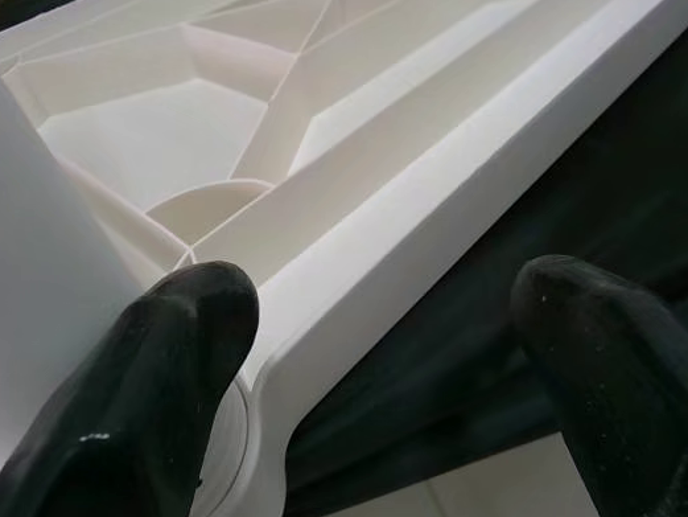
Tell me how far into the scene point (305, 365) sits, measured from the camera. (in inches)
5.3
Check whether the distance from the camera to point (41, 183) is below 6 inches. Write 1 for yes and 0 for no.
1
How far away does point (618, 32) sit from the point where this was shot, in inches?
7.9
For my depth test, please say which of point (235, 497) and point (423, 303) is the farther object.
point (423, 303)
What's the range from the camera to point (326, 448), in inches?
6.4
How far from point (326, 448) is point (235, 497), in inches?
2.6
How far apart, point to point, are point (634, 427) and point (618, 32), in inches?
7.2
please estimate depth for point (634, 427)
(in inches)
2.7
